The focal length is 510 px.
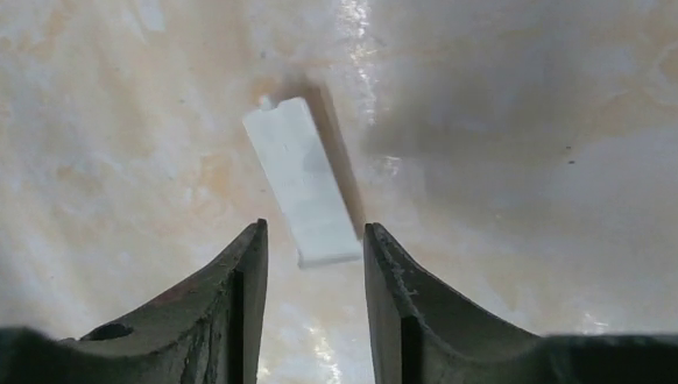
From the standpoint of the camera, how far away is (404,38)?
5.46 inches

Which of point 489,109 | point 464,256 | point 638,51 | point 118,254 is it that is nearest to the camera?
point 638,51

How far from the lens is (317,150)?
168 mm

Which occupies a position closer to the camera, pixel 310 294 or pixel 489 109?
pixel 489 109

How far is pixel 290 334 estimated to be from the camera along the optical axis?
23.0 cm

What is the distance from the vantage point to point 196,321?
0.079 meters

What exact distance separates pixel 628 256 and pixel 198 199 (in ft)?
0.530

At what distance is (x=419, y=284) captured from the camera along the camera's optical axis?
0.099 metres

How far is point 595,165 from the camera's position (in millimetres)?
130

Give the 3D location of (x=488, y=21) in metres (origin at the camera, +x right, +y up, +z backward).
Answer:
(0.038, 0.043, -0.126)

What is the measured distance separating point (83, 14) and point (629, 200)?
208mm

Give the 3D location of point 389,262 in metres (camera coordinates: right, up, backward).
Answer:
(0.011, -0.015, -0.112)

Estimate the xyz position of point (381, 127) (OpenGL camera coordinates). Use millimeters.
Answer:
(13, 20, -156)

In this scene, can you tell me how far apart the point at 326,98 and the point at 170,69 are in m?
0.069

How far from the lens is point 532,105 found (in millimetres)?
130

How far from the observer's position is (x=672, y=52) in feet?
0.361

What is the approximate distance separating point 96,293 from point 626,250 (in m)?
0.296

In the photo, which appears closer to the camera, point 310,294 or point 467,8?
point 467,8

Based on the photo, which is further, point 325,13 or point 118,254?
point 118,254

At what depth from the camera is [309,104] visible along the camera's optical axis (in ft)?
0.542

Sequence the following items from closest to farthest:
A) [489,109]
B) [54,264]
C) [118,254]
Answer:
[489,109]
[118,254]
[54,264]

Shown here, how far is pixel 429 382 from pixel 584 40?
91 millimetres

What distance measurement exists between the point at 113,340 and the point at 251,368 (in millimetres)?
58
